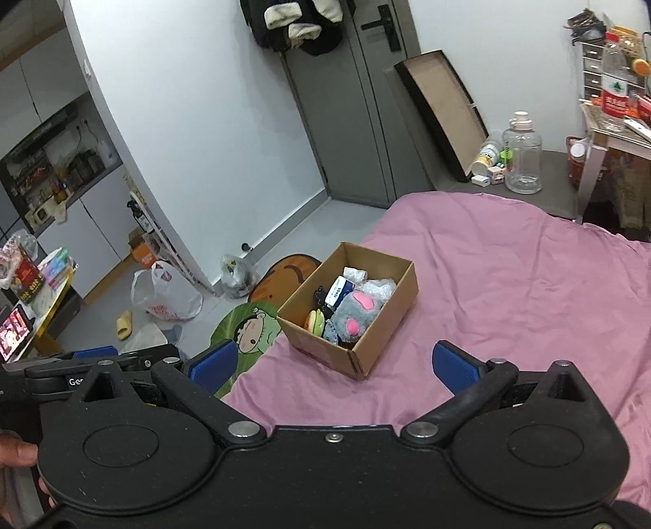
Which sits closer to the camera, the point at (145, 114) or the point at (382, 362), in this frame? point at (382, 362)
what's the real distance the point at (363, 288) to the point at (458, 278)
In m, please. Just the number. 0.180
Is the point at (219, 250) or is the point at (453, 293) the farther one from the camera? point at (219, 250)
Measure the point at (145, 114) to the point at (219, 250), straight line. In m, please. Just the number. 0.730
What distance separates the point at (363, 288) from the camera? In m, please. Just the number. 0.525
